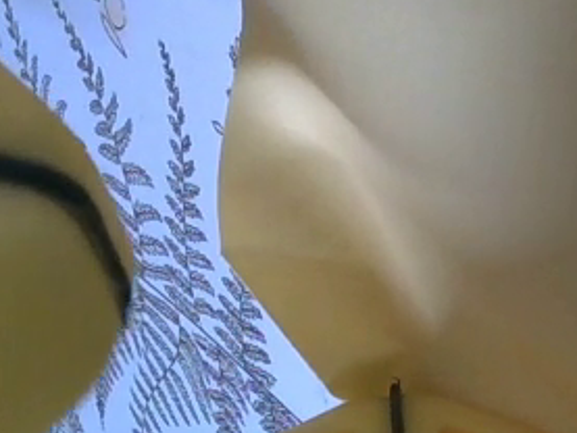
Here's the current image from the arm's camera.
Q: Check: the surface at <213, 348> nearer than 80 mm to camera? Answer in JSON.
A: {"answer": false}
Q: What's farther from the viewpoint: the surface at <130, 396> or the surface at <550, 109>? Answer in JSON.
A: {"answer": "surface at <130, 396>"}
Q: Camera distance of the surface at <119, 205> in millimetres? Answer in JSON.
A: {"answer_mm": 157}
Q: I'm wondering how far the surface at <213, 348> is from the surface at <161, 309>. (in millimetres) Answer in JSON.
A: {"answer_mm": 19}
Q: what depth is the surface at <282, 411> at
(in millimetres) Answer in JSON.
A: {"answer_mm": 126}
